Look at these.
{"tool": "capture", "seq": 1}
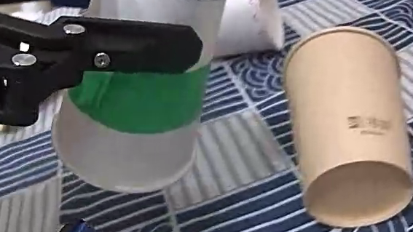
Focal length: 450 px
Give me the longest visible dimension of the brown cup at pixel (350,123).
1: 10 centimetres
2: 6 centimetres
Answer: 1
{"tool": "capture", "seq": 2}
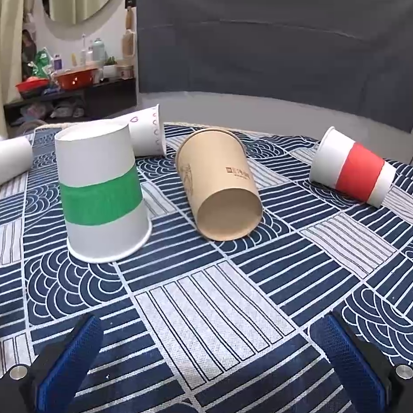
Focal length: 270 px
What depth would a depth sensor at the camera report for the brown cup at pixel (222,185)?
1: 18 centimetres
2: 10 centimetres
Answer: 1
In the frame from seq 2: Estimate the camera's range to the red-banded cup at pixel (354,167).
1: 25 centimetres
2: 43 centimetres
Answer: 1
